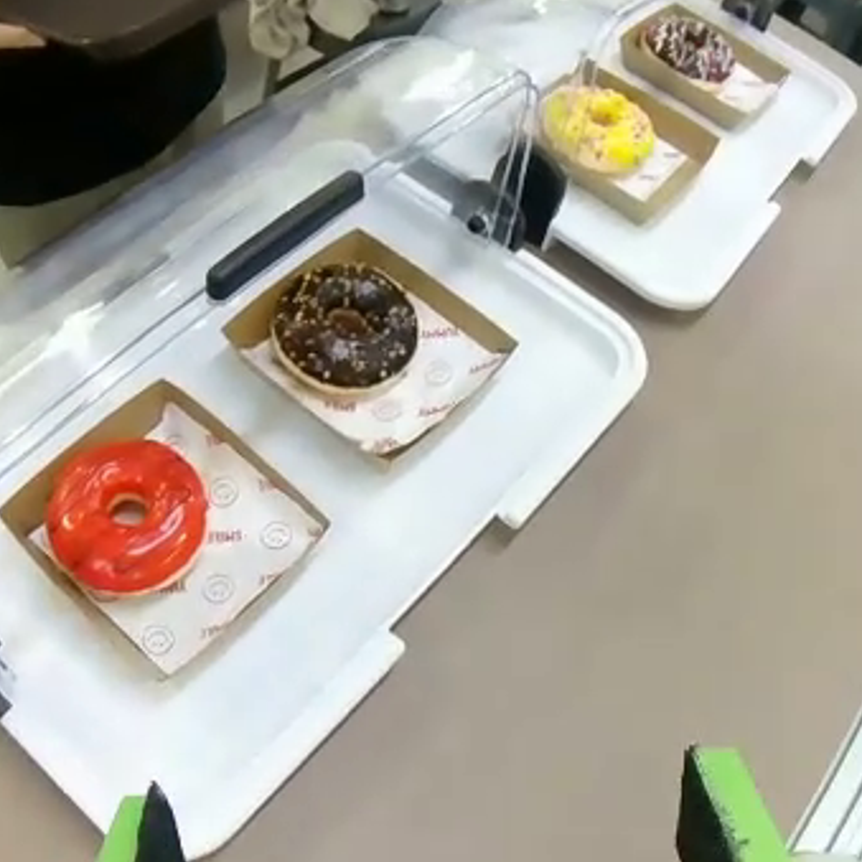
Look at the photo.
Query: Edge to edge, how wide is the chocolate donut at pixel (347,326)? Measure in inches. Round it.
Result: Around 4 in
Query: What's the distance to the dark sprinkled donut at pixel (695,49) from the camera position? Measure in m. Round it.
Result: Around 0.75 m
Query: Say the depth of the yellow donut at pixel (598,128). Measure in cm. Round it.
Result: Around 67 cm
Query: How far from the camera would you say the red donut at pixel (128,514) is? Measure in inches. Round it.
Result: Around 20 in
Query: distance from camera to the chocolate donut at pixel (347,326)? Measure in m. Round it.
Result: Around 0.57 m
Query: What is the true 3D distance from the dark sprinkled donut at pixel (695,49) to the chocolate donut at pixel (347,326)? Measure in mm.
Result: Around 498 mm
